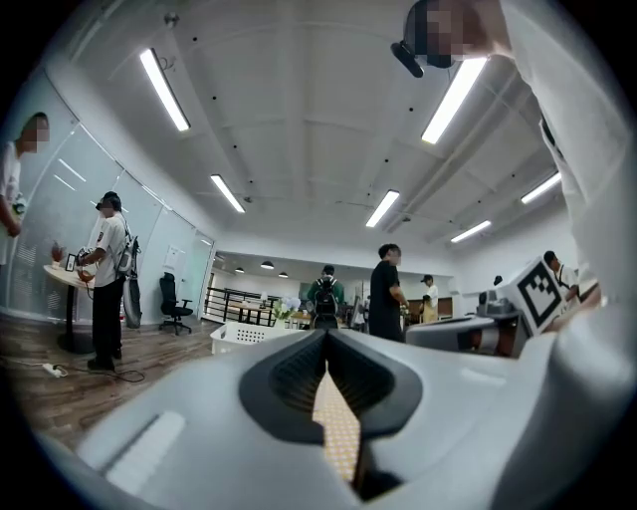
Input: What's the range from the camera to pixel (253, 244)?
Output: Approximately 13.2 feet
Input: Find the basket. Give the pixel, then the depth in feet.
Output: (249, 336), 1.6 feet
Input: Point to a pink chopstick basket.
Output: No pink chopstick basket in this image
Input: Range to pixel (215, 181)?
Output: Approximately 7.0 feet
